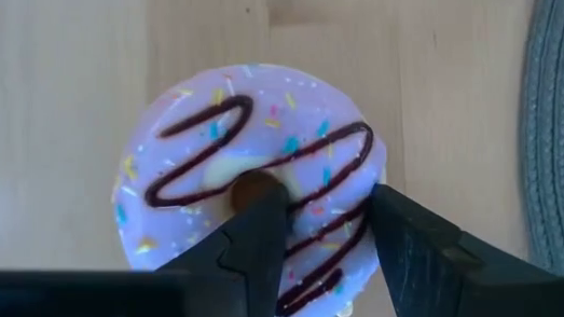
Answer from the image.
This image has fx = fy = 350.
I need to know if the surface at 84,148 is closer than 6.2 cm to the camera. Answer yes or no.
No.
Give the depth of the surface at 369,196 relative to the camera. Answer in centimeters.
Approx. 10.3 cm.
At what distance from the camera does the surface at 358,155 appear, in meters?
Approx. 0.103 m.
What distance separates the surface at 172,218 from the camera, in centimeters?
Approx. 10.1 cm.
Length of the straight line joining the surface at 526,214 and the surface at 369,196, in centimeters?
Approx. 6.2 cm.
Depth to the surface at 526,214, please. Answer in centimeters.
Approx. 11.8 cm.
